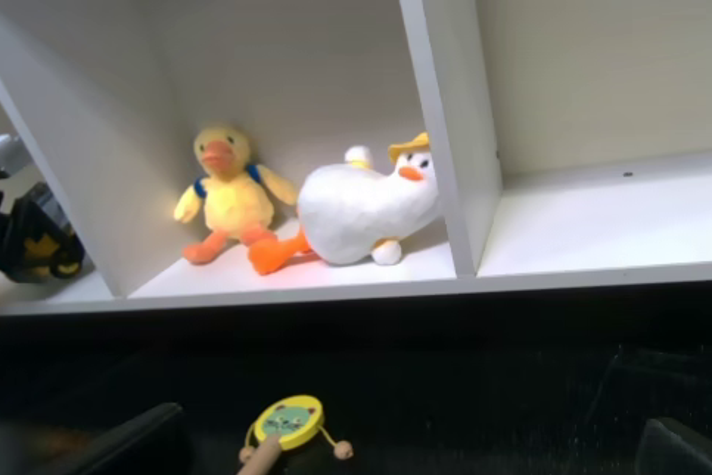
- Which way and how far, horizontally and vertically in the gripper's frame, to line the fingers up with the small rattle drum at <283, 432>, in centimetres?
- To center the small rattle drum at <283, 432> on the tool axis, the gripper moves 9.9 cm left and 18.6 cm down.
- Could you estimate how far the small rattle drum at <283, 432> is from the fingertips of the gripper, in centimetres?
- The small rattle drum at <283, 432> is 26.9 cm away.
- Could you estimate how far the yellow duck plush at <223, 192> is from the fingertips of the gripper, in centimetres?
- The yellow duck plush at <223, 192> is 40.7 cm away.
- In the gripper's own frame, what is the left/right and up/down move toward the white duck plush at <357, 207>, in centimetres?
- To line the gripper up with the white duck plush at <357, 207> in its own frame, it should move 5.0 cm left and 4.9 cm down.
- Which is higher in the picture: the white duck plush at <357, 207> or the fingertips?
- The white duck plush at <357, 207> is higher in the picture.
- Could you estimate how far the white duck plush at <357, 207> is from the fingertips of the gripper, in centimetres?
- The white duck plush at <357, 207> is 25.8 cm away.
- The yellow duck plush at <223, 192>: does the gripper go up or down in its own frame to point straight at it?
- In gripper coordinates, the vertical direction toward the yellow duck plush at <223, 192> is down.
